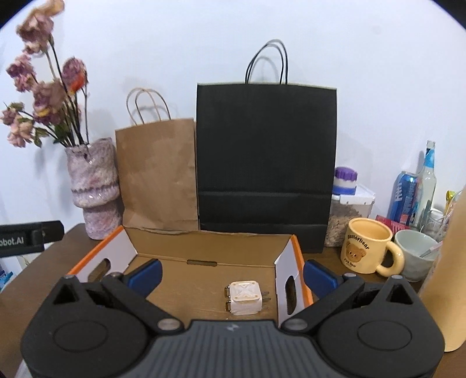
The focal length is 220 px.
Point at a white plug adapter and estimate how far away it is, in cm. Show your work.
Location: (245, 297)
Endpoints: (229, 299), (262, 297)
Size in the image = sqrt((262 - 229)**2 + (299 - 297)**2) = 33 px
Physical size ~ 4.4 cm
Distance from the camera = focal length * physical size / size in the image = 220 * 4.4 / 33 = 29.3 cm
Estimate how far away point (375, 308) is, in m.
0.056
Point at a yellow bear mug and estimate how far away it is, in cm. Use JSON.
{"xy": [368, 250], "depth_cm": 32.6}
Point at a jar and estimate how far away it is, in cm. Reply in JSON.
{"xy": [349, 209], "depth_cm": 39.2}
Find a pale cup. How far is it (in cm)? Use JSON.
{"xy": [416, 256], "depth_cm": 27.0}
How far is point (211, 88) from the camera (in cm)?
33.3
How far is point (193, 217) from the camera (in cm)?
45.9
